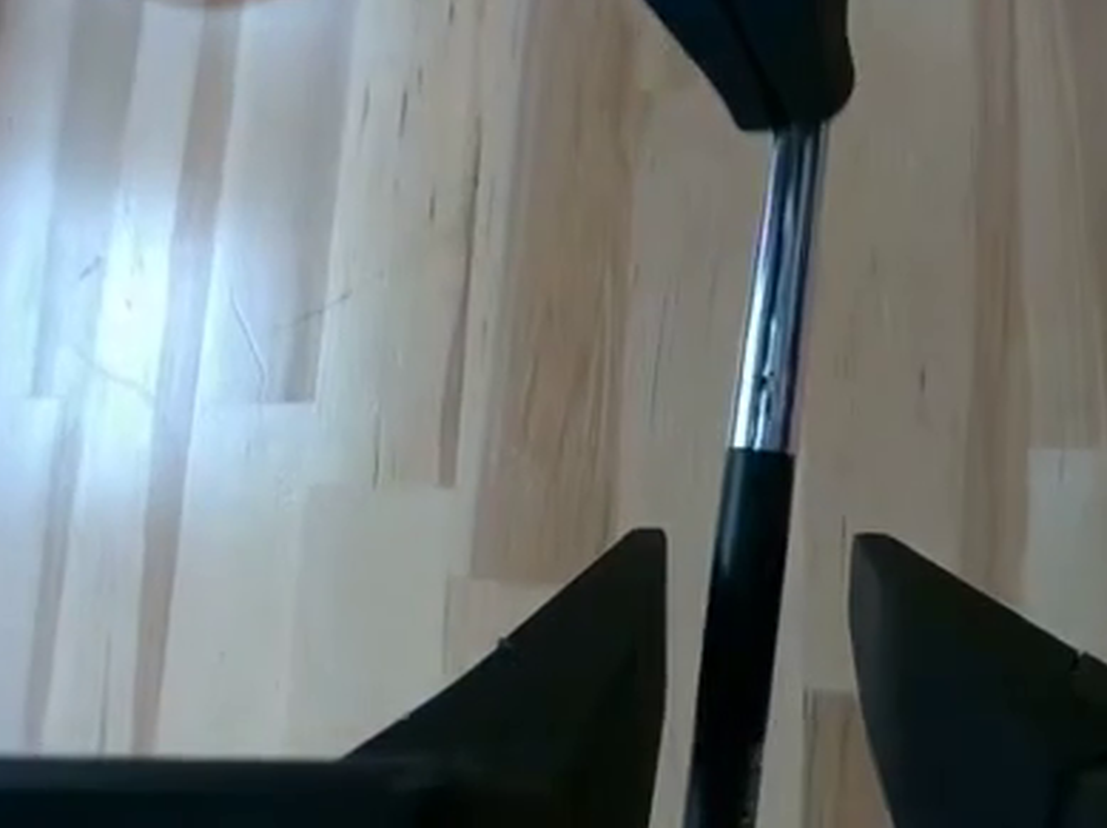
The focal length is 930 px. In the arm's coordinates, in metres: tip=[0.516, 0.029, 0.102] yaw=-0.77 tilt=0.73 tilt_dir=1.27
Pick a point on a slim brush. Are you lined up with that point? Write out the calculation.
Slim brush: at (752, 442)
Spot straight below the gripper: (774, 582)
Offset right in the picture ≈ 0.002 m
Offset up in the picture ≈ 0.013 m
Picture right, in the arm's axes = (cos(yaw), sin(yaw)) = (cos(-0.77), sin(-0.77)) = (0.718, -0.696)
Picture up, in the arm's axes = (-sin(yaw), cos(yaw)) = (0.696, 0.718)
Move = offset right × picture right + offset up × picture up = 0.002 × (0.718, -0.696) + 0.013 × (0.696, 0.718) = (0.010, 0.008) m
Goal = tip + move = (0.516, 0.029) + (0.010, 0.008) = (0.526, 0.037) m
Length of the move = √(0.010² + 0.008²) = 0.013 m
Lined up (within 0.02 m)? 0.013 < 0.02, so yes
